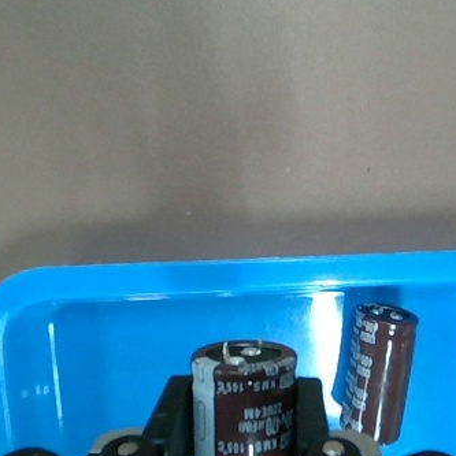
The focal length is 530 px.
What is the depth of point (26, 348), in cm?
24.4
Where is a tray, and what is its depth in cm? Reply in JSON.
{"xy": [78, 347], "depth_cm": 26.2}
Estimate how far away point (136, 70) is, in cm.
24.5
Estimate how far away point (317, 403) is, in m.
0.144
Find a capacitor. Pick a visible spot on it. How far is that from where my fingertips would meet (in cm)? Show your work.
Where the fingertips would meet: at (243, 427), depth ~ 16.4 cm
Capacitor: at (384, 330), depth ~ 24.2 cm
Ahead = object depth - fingertip depth = 24.2 - 16.4 = 7.8 cm
Right of the fingertips ~ 5.9 cm
Down from the fingertips ~ -1.5 cm
Total distance = sqrt(ahead**2 + right**2 + down**2) = sqrt(7.8**2 + 5.9**2 + (-1.5)**2) = 9.9 cm
